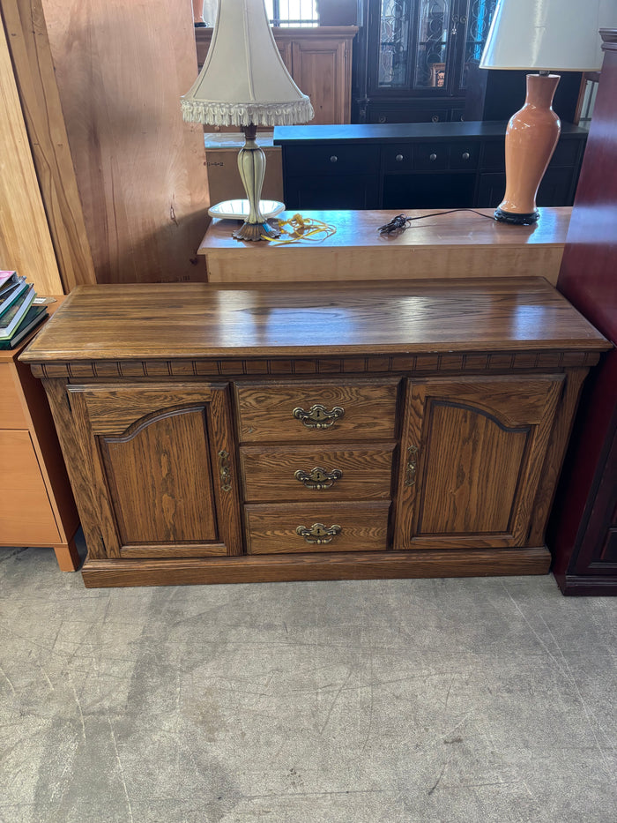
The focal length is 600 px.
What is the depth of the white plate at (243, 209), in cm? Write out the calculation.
Edges: (208, 210), (285, 210)
Actual size ≈ 24.8 cm
Size in the image = 285 − 208 = 77 px
Distance from the camera = focal length × actual size / size in the image = 600 × 24.8 / 77 = 193.2 cm
